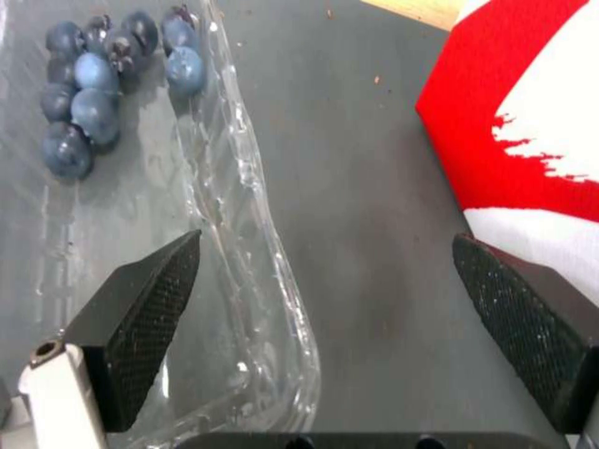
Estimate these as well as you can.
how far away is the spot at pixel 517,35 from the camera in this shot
12.8 centimetres
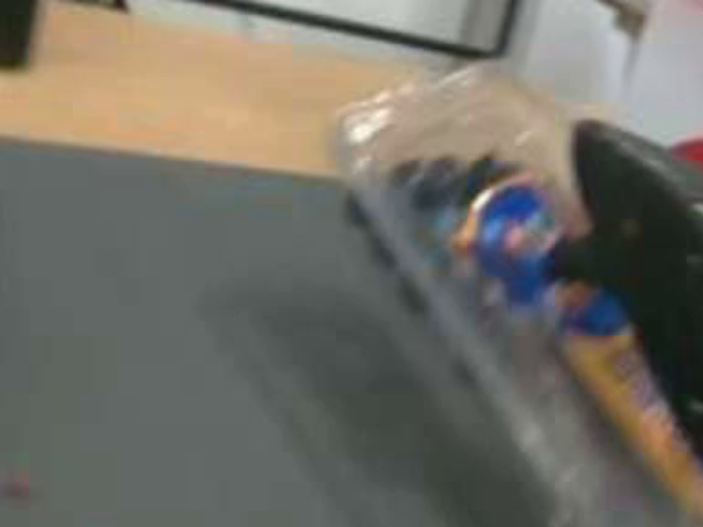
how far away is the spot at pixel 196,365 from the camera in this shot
35.2 centimetres
